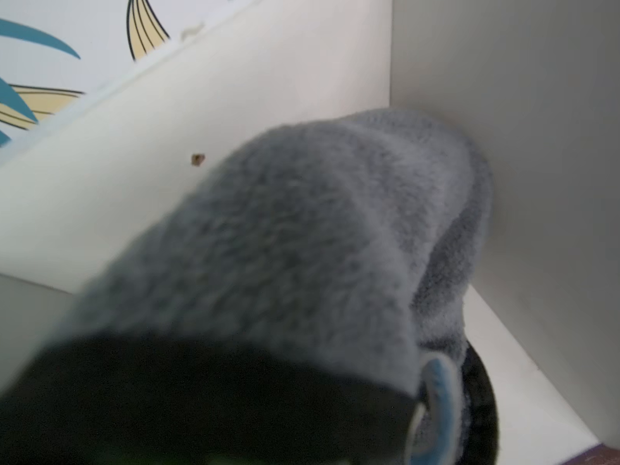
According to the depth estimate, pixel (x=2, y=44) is 222 millimetres from the camera.
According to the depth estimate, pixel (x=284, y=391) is 46 millimetres from the camera.
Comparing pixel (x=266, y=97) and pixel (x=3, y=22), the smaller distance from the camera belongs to pixel (x=266, y=97).
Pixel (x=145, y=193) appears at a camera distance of 102 millimetres.
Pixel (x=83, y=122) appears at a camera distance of 77 millimetres.
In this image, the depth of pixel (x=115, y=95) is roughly 76 millimetres.
